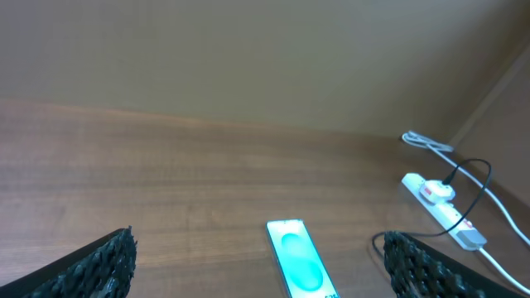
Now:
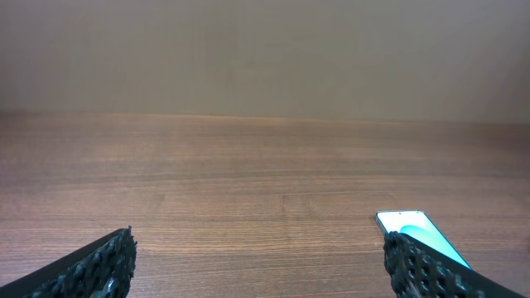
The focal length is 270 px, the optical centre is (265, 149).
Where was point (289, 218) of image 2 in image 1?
[192, 229]
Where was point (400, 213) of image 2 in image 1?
[285, 222]
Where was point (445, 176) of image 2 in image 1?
[326, 187]
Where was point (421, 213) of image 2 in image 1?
[301, 221]
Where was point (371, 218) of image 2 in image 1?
[262, 227]
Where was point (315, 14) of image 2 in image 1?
[235, 28]
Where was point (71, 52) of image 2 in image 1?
out of view
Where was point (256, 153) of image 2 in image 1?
[167, 159]
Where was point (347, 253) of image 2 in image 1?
[237, 261]
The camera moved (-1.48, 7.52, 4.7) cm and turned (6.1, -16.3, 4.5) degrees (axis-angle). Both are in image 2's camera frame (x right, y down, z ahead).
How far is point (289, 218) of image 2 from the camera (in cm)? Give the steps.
Same point in image 1: (192, 229)
Lens distortion: small
Without the rotation = (192, 229) rotated by (-6.1, 16.3, -4.5) degrees = (277, 261)
Shift in y = 261 - 218 = 43 px
Pixels from centre = 261 - 149 = 112 px
Depth = (focal length * move down - pixels from centre * move ahead) / shift = (270 * 7.52 - 112 * 4.7) / 43 = (2030.4 - 526.4) / 43 = 1504 / 43 = 35.0 cm
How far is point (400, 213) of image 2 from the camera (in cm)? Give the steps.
Same point in image 1: (285, 222)
Lens distortion: small
Without the rotation = (285, 222) rotated by (-6.1, 16.3, -4.5) degrees = (376, 255)
Shift in y = 255 - 213 = 42 px
Pixels from centre = 255 - 149 = 106 px
Depth = (focal length * move down - pixels from centre * move ahead) / shift = (270 * 7.52 - 106 * 4.7) / 42 = (2030.4 - 498.2) / 42 = 1532.2 / 42 = 36.5 cm
